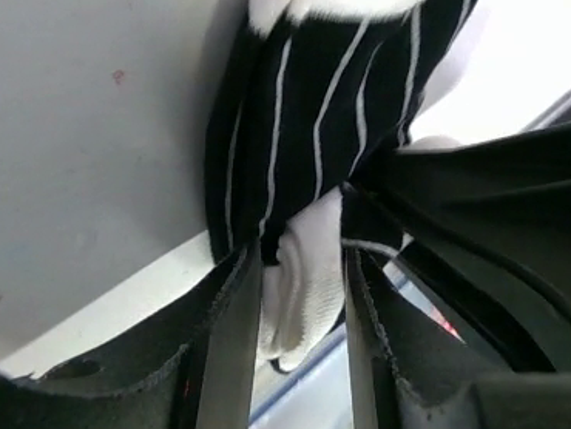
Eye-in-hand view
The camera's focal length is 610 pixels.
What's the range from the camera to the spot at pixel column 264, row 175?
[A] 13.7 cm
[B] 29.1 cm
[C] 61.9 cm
[A]
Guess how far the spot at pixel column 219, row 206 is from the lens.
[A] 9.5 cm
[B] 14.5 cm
[B]
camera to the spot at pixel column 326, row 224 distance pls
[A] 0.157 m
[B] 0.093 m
[A]
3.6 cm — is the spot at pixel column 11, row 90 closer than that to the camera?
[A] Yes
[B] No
[B]
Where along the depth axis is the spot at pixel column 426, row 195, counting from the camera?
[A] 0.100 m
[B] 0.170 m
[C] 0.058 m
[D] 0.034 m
[B]
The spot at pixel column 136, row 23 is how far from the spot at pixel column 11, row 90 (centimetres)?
2.2 cm
